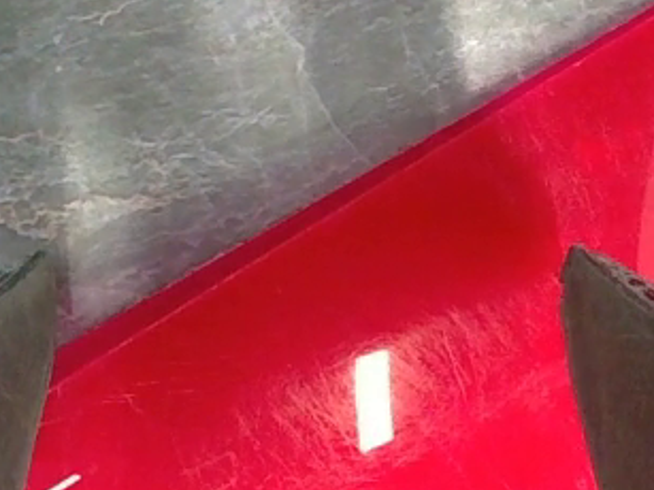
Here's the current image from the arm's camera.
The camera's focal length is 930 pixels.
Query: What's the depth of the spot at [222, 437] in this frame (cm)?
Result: 16.7 centimeters, roughly.
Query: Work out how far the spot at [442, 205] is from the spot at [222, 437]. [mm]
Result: roughly 56 millimeters
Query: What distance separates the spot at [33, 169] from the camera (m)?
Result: The spot at [33, 169] sits about 0.145 meters away.
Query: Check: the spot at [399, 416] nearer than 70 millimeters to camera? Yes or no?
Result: no
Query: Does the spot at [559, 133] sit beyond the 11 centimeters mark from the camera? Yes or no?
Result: yes
